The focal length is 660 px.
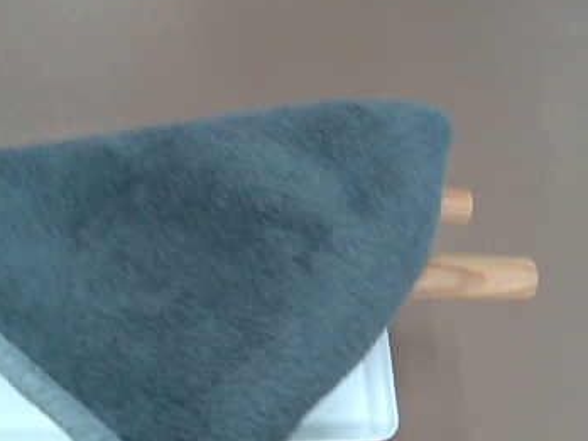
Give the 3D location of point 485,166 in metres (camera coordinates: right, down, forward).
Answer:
(0.112, -0.031, 0.388)

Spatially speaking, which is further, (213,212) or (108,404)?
(213,212)

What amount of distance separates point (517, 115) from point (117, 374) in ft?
1.125

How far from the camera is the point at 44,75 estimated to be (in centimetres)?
33.0

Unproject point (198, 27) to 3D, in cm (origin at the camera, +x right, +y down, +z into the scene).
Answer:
(-5.4, -10.9, 37.0)

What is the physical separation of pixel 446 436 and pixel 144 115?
21.8 centimetres

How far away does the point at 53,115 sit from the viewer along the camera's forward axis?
32.2 centimetres

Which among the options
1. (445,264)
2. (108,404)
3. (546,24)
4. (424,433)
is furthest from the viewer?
(546,24)

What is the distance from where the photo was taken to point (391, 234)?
0.600 feet

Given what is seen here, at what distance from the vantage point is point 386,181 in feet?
0.622

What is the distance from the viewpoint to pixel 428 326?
334mm

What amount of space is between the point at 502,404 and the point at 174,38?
10.21 inches

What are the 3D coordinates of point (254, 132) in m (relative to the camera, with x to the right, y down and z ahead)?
(-0.011, -0.025, 0.184)

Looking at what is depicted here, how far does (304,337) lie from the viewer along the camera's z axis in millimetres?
158

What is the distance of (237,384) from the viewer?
0.473ft

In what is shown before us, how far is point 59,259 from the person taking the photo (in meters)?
0.148

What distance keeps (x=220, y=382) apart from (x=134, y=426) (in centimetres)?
2.2

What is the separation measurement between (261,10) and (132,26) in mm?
77

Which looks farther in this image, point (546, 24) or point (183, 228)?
point (546, 24)

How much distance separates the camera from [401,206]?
0.187 metres

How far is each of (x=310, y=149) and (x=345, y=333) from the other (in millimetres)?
55

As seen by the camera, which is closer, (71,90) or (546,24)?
(71,90)

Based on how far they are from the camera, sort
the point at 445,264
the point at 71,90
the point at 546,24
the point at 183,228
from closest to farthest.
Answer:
the point at 183,228, the point at 445,264, the point at 71,90, the point at 546,24
